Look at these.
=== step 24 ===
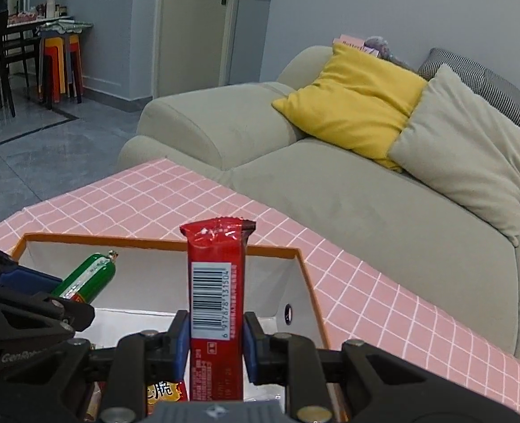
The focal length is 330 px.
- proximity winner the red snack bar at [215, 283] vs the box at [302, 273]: The red snack bar.
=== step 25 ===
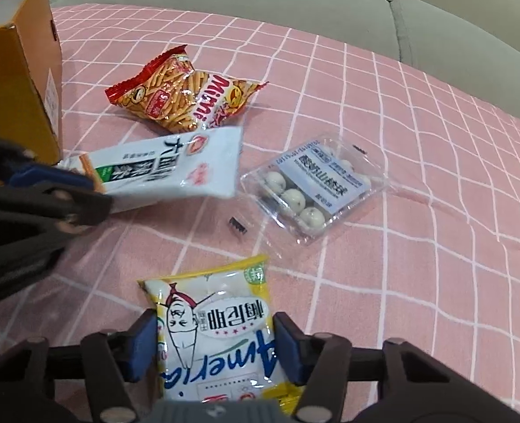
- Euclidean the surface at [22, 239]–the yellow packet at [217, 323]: 8.2 centimetres.
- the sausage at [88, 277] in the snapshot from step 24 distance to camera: 18.6 centimetres.
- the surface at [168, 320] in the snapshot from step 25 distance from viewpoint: 12.9 centimetres.
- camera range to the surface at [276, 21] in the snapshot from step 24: 141.2 centimetres.
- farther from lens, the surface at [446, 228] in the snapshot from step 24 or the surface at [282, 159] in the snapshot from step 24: The surface at [282, 159] in the snapshot from step 24.
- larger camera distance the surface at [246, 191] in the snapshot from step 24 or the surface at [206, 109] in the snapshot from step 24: The surface at [206, 109] in the snapshot from step 24.
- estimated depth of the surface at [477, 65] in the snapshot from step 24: 94.3 centimetres.
